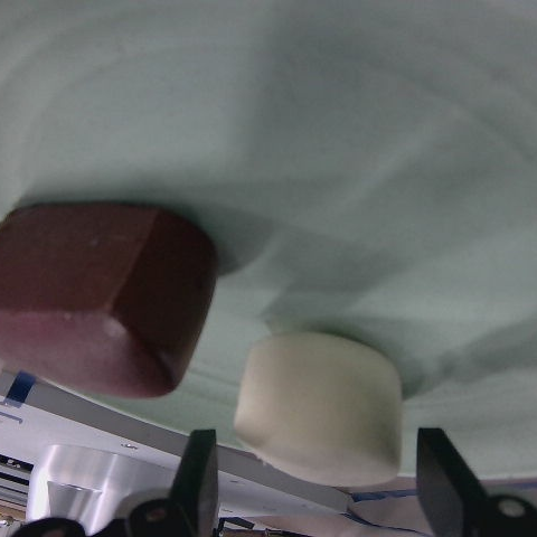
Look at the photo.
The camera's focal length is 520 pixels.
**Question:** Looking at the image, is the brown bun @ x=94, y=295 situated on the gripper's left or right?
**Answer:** left

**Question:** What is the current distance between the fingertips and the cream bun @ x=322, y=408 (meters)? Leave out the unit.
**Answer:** 0.029

